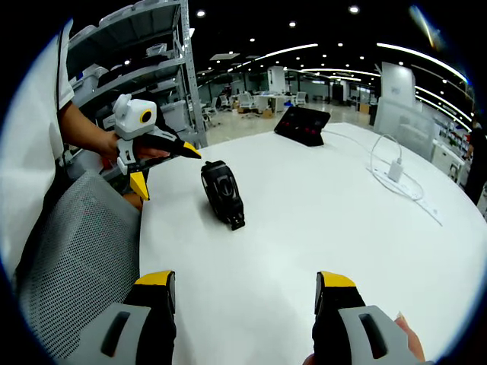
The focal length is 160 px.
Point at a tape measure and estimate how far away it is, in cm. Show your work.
Position in the image: (221, 192)
Edges: (212, 162), (235, 229)
Size in the image = sqrt((235 - 212)^2 + (229 - 162)^2) = 71 px
Actual size ≈ 11.1 cm
Depth = focal length * actual size / size in the image = 160 * 11.1 / 71 = 25.0 cm
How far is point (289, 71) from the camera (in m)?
4.486
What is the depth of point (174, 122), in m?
0.984
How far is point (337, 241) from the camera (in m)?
0.207
